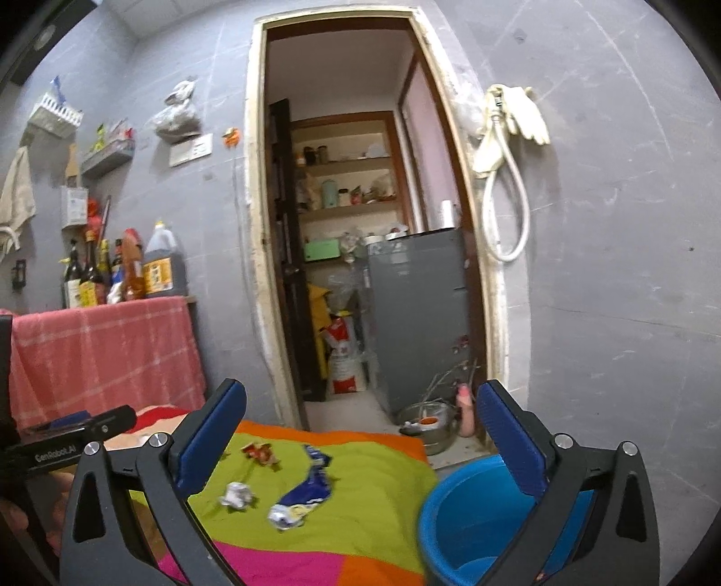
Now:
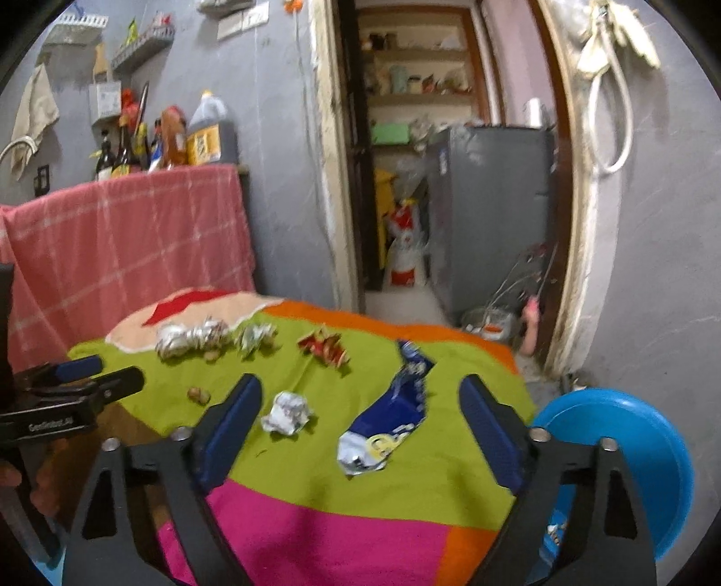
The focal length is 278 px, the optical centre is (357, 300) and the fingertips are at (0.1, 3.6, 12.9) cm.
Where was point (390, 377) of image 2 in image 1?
[307, 470]
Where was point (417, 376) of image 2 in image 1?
[318, 467]
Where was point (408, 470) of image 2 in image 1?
[318, 525]
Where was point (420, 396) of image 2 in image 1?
[325, 480]
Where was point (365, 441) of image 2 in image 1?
[287, 508]
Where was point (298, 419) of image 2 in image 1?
[244, 498]
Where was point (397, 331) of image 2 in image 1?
[318, 438]
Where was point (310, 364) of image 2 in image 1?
[252, 464]
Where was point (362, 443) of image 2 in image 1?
[285, 509]
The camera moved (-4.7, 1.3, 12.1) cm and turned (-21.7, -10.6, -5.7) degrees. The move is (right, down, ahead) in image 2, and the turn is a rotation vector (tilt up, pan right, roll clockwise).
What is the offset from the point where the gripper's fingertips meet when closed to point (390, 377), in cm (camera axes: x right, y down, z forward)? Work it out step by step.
In image 1: (307, 470)
Lens distortion: too large to triangulate
Depth by eye ≈ 25.9 cm
Right of the camera ≈ 3.2 cm
Down from the camera ≈ 7.4 cm
Offset = (right, down, depth) − fingertips = (3.2, 7.4, 25.9) − (0.1, 3.6, 12.9) = (3.1, 3.8, 13.0) cm
Between the fingers? no
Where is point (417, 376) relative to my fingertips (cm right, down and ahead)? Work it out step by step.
In image 1: (318, 467)
Lens distortion: too large to triangulate
Depth by eye ≈ 21.1 cm
Right of the camera ≈ 4.7 cm
Down from the camera ≈ 6.0 cm
Offset = (right, down, depth) − fingertips = (4.7, 6.0, 21.1) − (0.1, 3.6, 12.9) = (4.6, 2.4, 8.2) cm
Between the fingers? no
